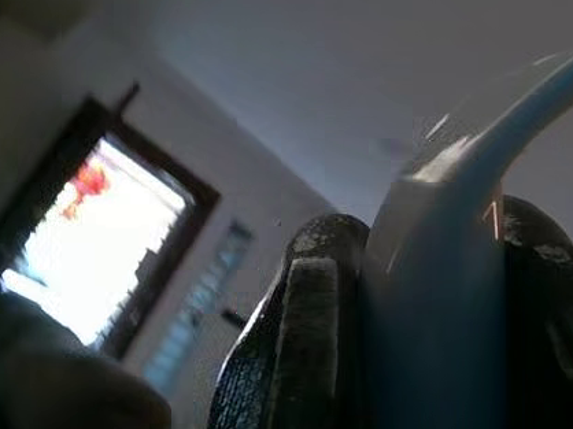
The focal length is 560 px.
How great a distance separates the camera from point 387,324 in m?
0.067

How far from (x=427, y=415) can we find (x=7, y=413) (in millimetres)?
927

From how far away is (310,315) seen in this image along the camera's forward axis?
0.211ft

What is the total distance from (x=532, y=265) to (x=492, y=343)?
0.011 meters

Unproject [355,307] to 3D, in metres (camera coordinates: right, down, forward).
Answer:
(0.009, 0.011, 0.067)

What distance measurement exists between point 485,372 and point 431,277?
1.3 cm

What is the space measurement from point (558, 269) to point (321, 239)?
0.031 meters

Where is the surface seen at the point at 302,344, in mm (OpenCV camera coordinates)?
(2, 14, 61)

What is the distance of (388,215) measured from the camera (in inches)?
2.81

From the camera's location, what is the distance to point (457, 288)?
0.211ft

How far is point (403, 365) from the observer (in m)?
0.065

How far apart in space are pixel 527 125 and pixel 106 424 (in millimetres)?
889

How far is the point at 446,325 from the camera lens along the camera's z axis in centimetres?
6.4

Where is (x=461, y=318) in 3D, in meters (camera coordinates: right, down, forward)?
(0.021, 0.012, 0.064)

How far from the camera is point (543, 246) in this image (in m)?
0.068

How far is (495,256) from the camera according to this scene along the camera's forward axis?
66 mm

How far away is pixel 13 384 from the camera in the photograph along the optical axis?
0.859 m

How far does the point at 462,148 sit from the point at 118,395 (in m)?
0.881
